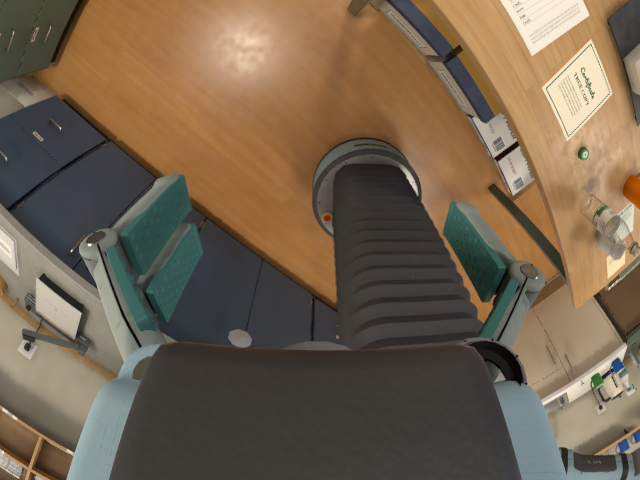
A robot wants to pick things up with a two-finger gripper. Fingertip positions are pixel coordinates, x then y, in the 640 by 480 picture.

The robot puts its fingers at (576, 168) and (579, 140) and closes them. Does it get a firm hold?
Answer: No

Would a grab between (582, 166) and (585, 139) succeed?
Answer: Yes

